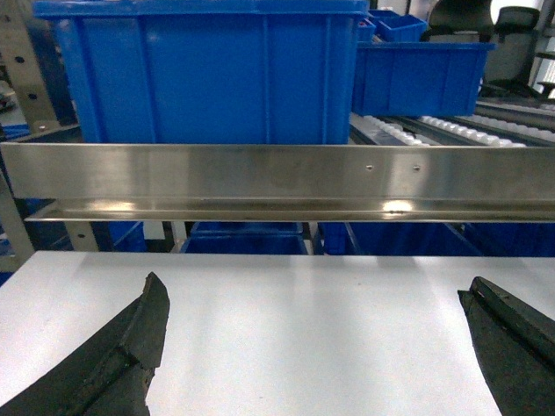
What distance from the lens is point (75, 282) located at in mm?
487

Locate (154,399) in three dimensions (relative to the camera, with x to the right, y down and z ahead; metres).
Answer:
(-0.117, 0.185, 0.339)

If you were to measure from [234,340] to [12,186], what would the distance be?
0.339 m

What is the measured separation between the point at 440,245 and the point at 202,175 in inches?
40.35

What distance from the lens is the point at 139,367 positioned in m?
0.082

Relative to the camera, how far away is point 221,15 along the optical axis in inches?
14.73

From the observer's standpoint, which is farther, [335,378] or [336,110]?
[336,110]

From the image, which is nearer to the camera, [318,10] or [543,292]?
[318,10]

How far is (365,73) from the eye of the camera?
878 millimetres

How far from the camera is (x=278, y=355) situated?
1.248 feet

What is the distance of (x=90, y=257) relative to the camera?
1.753 ft

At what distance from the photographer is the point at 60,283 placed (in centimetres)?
48.6

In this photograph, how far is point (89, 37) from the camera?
391 mm

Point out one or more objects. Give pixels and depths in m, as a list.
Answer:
- white tabletop (305,330): 0.411 m
- large blue bin (209,70): 0.400 m

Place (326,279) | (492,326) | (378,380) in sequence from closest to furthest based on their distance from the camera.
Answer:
(492,326), (378,380), (326,279)

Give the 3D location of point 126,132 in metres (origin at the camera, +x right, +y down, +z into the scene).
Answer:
(-0.182, -0.092, 0.435)

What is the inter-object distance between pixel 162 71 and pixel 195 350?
1.026 feet

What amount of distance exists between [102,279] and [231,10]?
377 mm
